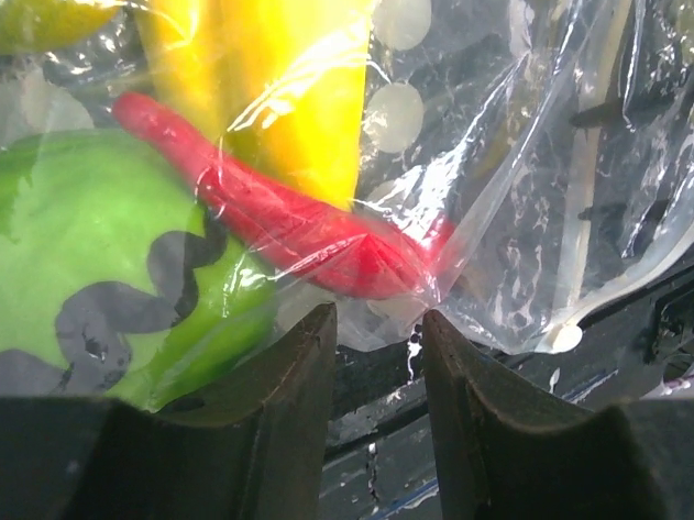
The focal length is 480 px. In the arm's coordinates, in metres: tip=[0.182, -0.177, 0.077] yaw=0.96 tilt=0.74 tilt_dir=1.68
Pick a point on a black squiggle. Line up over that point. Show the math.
Black squiggle: at (112, 310)
Going straight down, the gripper lands at: (368, 310)
Offset right in the image: about -0.070 m
Offset up in the image: about 0.019 m
Image right, in the arm's axes = (cos(yaw), sin(yaw)) = (cos(0.96), sin(0.96)) = (0.574, 0.819)
Image up, in the arm's axes = (-sin(yaw), cos(yaw)) = (-0.819, 0.574)
Move = offset right * image right + offset up * image up = -0.070 * (0.574, 0.819) + 0.019 * (-0.819, 0.574) = (-0.056, -0.046) m
Goal = tip + move = (0.182, -0.177) + (-0.056, -0.046) = (0.126, -0.223) m
Distance to move = sqrt((-0.056)^2 + (-0.046)^2) = 0.072 m
Already lined up (within 0.02 m)? 0.072 >= 0.02, so no
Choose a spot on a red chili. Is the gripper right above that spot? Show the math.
Red chili: at (342, 250)
Going straight down, the gripper lands at: (368, 310)
Offset right in the image: about -0.011 m
Offset up in the image: about 0.024 m
Image right, in the arm's axes = (cos(yaw), sin(yaw)) = (cos(0.96), sin(0.96)) = (0.574, 0.819)
Image up, in the arm's axes = (-sin(yaw), cos(yaw)) = (-0.819, 0.574)
Move = offset right * image right + offset up * image up = -0.011 * (0.574, 0.819) + 0.024 * (-0.819, 0.574) = (-0.026, 0.005) m
Goal = tip + move = (0.182, -0.177) + (-0.026, 0.005) = (0.156, -0.172) m
Distance to move = sqrt((-0.026)^2 + 0.005^2) = 0.026 m
Lined up (within 0.02 m)? 0.026 >= 0.02, so no
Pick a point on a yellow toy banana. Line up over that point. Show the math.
Yellow toy banana: at (257, 55)
Going straight down, the gripper lands at: (368, 310)
Offset right in the image: about -0.028 m
Offset up in the image: about 0.076 m
Image right, in the arm's axes = (cos(yaw), sin(yaw)) = (cos(0.96), sin(0.96)) = (0.574, 0.819)
Image up, in the arm's axes = (-sin(yaw), cos(yaw)) = (-0.819, 0.574)
Move = offset right * image right + offset up * image up = -0.028 * (0.574, 0.819) + 0.076 * (-0.819, 0.574) = (-0.078, 0.021) m
Goal = tip + move = (0.182, -0.177) + (-0.078, 0.021) = (0.104, -0.156) m
Distance to move = sqrt((-0.078)^2 + 0.021^2) = 0.081 m
Already lined up (within 0.02 m)? 0.081 >= 0.02, so no
